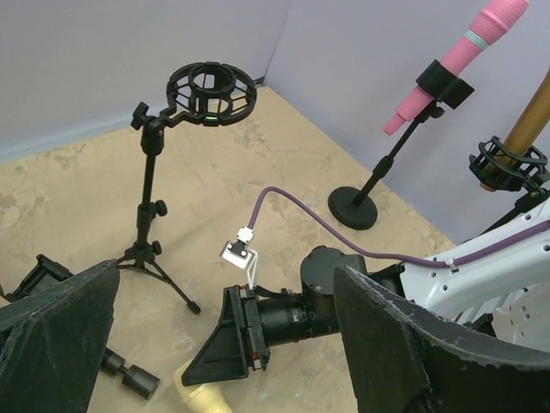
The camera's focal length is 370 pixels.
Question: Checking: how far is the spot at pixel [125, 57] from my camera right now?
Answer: 67.7 cm

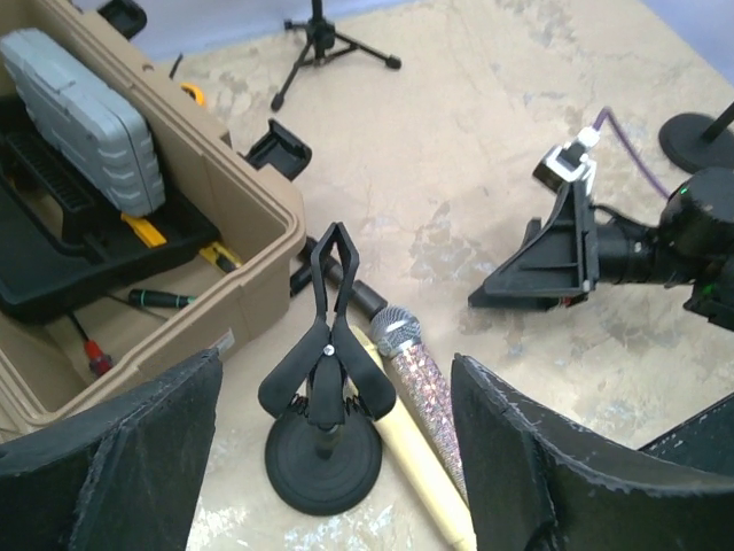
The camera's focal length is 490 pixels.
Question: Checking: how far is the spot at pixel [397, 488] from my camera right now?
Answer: 45.6 cm

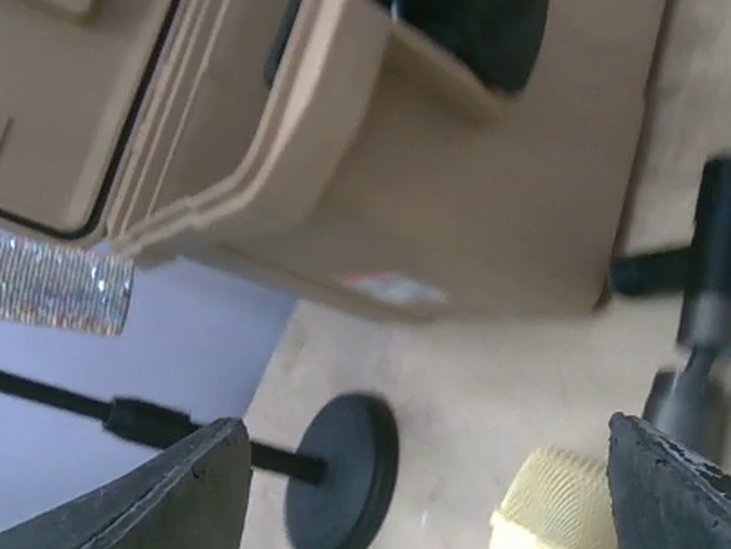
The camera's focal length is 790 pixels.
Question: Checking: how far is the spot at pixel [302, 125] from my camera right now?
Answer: 24.6 cm

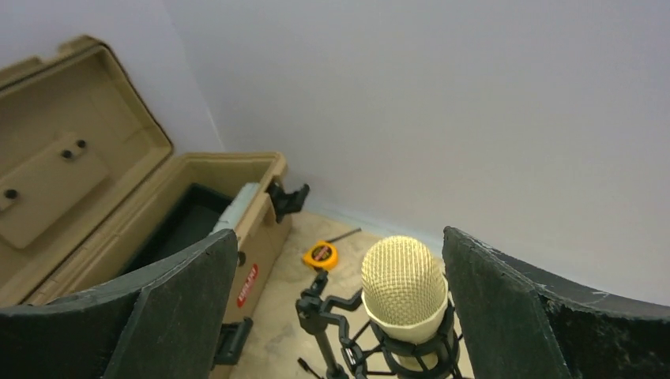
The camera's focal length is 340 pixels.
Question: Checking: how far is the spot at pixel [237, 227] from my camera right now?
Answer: 50.9 cm

